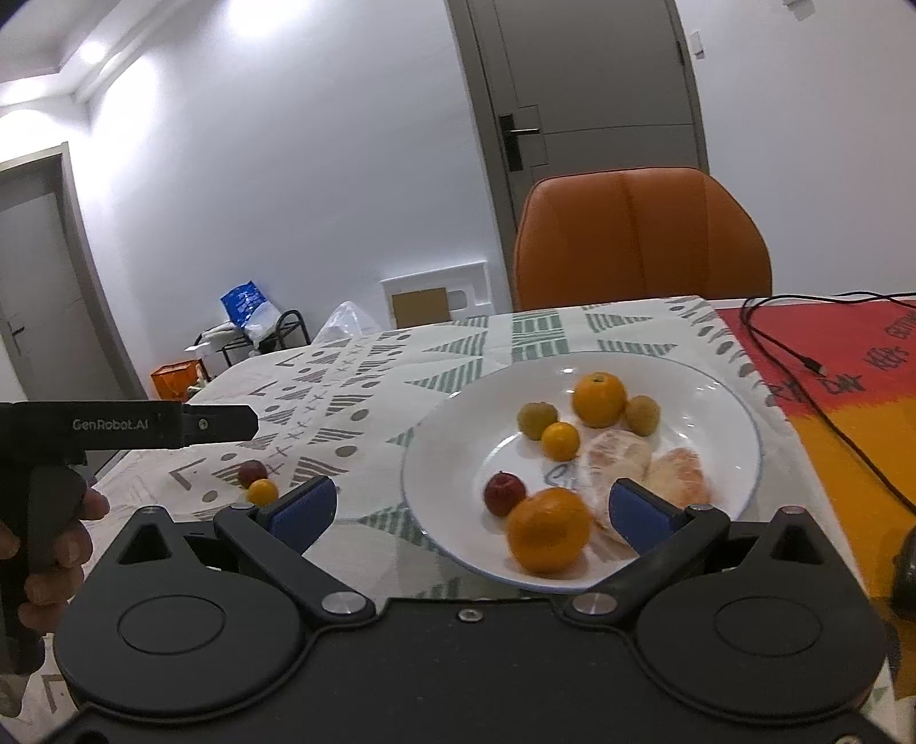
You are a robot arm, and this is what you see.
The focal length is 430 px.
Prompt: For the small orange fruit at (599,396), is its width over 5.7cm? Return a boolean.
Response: False

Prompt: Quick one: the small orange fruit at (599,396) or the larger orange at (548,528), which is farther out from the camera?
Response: The small orange fruit is deeper.

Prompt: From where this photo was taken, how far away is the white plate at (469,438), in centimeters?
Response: Maybe 28.5cm.

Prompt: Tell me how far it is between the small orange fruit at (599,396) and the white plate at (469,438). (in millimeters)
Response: approx 91mm

